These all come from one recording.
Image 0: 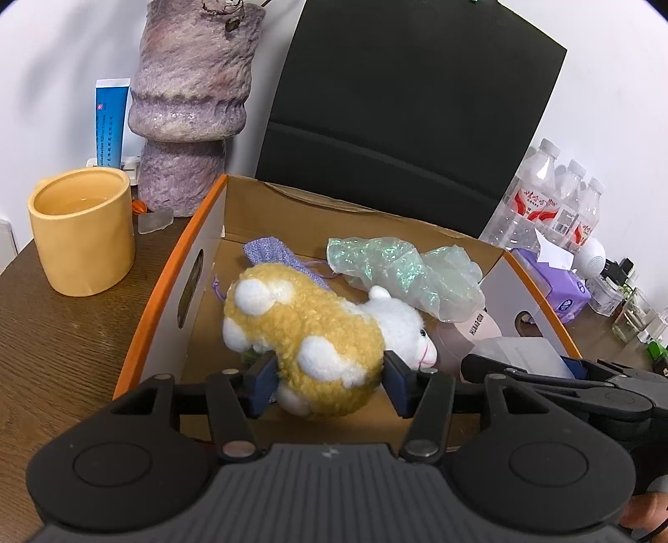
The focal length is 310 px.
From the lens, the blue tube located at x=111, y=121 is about 24.9 cm away.
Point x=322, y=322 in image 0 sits 14.1 cm from the camera.
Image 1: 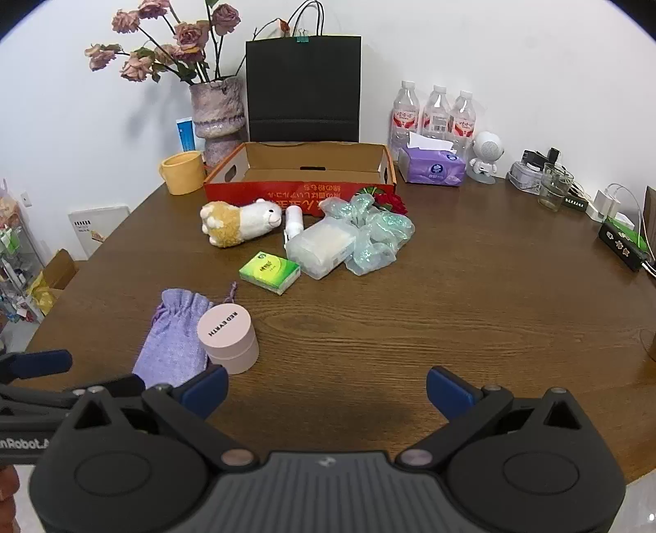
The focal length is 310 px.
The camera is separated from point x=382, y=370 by 30.7 cm.
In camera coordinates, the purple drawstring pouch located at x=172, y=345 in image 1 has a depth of 29.4 cm.
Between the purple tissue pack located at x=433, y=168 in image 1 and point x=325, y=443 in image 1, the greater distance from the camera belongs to the purple tissue pack located at x=433, y=168 in image 1.
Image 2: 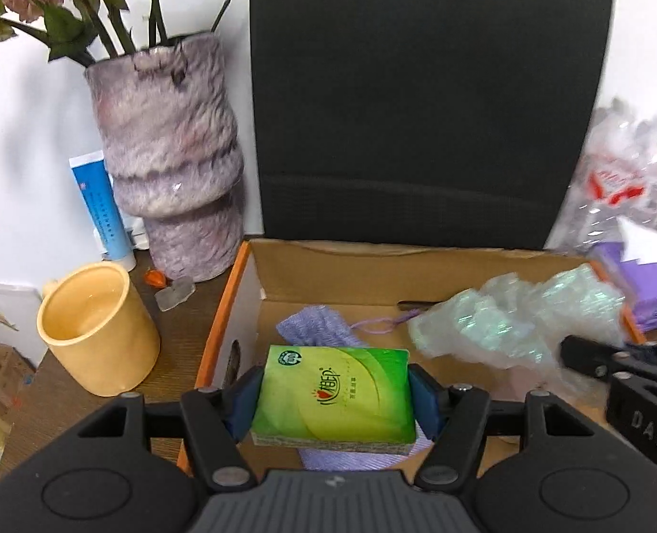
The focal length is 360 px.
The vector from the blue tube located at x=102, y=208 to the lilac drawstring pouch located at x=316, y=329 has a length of 26.4 cm.
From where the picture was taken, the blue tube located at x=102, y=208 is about 32.2 cm away.
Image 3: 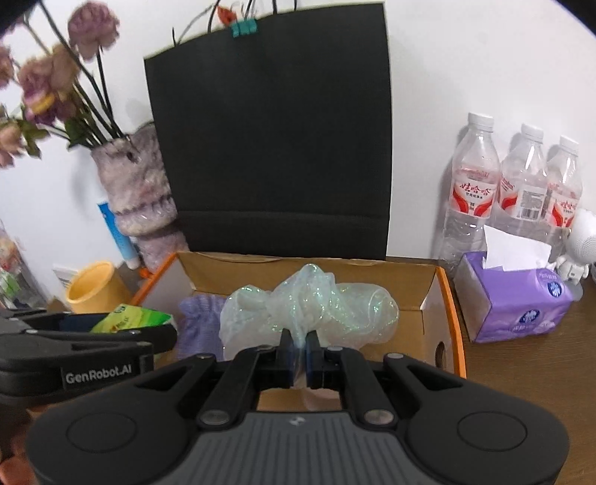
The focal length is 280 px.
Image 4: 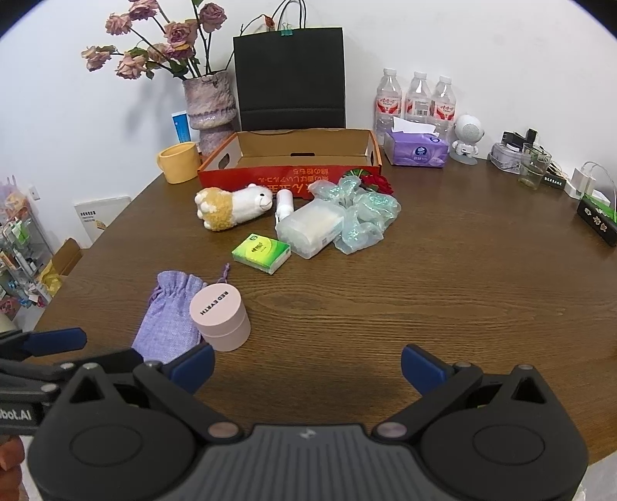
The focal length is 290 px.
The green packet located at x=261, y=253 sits 37.5 cm from the camera.
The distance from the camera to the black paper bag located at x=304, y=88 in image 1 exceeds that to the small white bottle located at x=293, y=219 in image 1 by 8.2 cm.
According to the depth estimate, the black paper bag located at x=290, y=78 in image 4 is 53.3 cm from the camera.
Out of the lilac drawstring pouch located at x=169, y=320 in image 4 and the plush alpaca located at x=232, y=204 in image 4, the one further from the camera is the plush alpaca.
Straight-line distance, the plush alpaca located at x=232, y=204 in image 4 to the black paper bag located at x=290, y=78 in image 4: 36.3 cm.
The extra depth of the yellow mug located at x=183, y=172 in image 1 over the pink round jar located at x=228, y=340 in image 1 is 30.5 cm.
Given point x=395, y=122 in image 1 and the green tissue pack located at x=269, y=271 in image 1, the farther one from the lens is point x=395, y=122 in image 1.
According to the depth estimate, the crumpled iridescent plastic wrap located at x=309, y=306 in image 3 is 13.7 cm from the camera.
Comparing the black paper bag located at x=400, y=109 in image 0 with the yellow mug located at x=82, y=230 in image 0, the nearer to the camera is the yellow mug.
